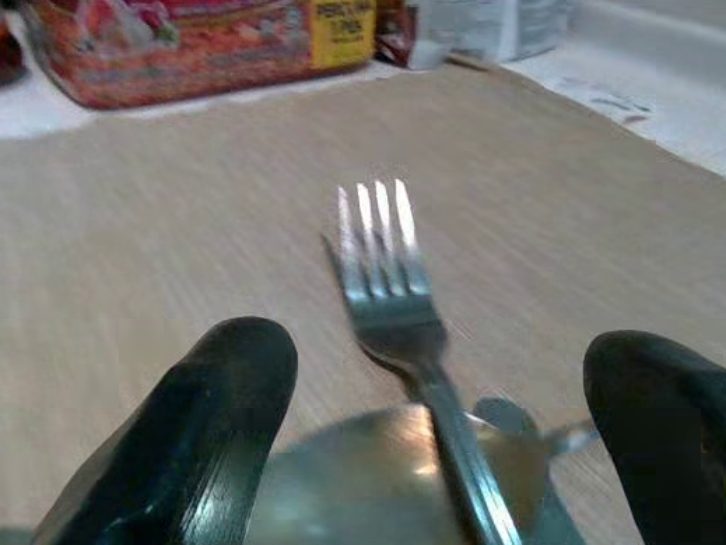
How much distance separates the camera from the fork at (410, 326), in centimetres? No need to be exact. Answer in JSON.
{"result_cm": 17}
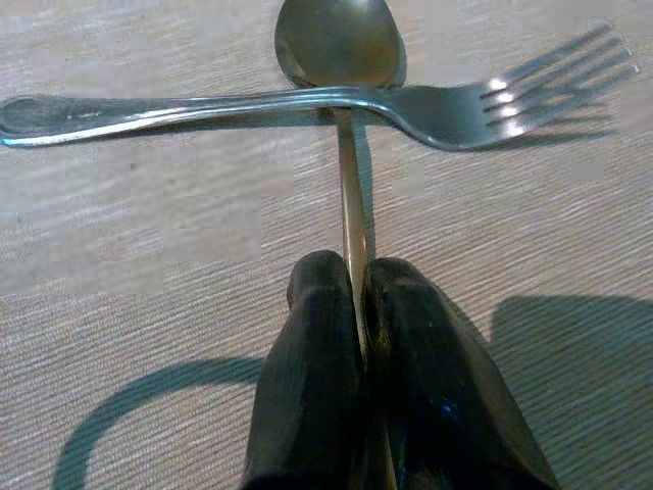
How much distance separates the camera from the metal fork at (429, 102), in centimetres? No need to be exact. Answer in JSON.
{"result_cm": 13}
